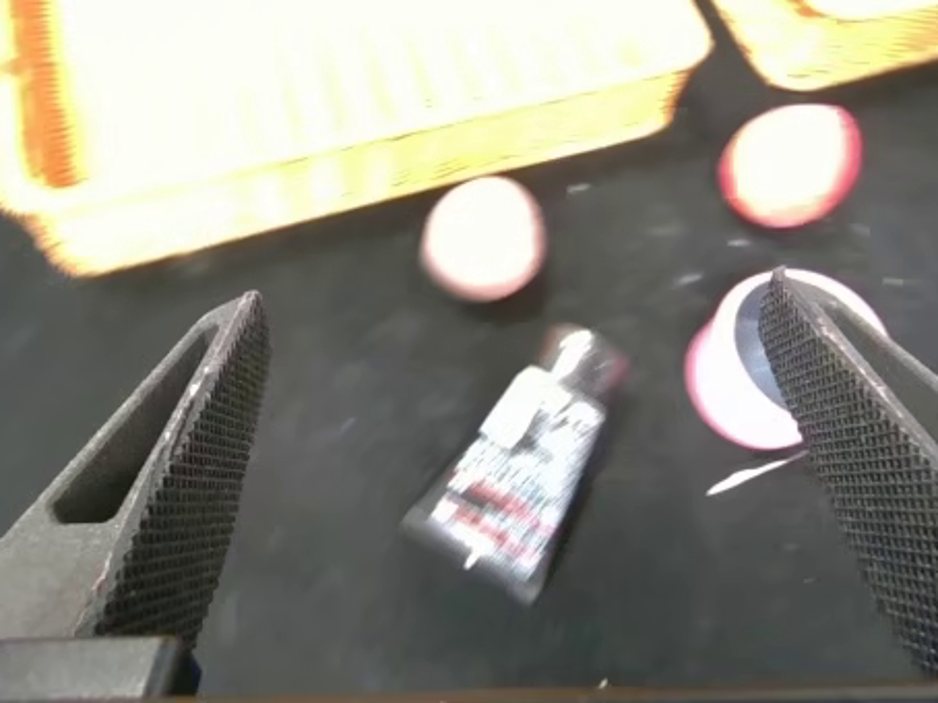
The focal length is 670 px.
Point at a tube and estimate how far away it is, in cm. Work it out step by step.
Location: (519, 474)
Opposite edges: (464, 567), (606, 344)
Apparent size = √((606 − 464)² + (567 − 344)²) = 264 px
Physical size ≈ 13.2 cm
Depth = focal length × physical size / apparent size = 670 × 13.2 / 264 = 33.5 cm
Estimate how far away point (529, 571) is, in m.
0.33
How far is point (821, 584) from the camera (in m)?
0.34
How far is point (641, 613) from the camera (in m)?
0.33
